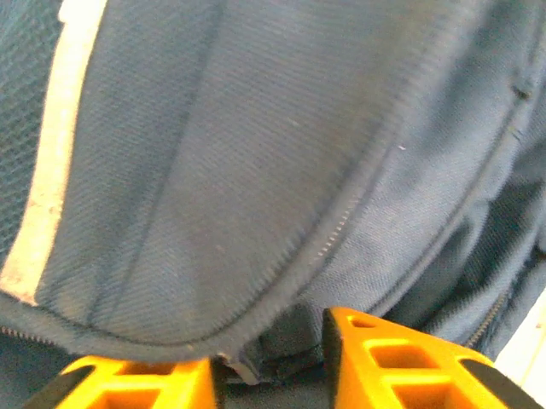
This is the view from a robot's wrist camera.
[request] How far apart, point to point, are the spot at pixel x=159, y=155 and the spot at pixel x=14, y=146?
a: 2.0 in b: 1.1 in
[reply] b
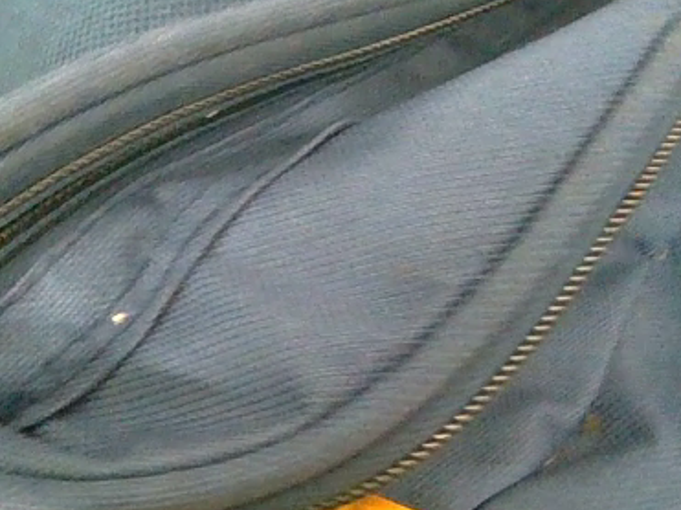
[request] How far apart, point to point, are the spot at pixel x=325, y=177 and the spot at pixel x=46, y=364?
a: 2.3 in b: 3.5 in c: 1.6 in
[reply] c
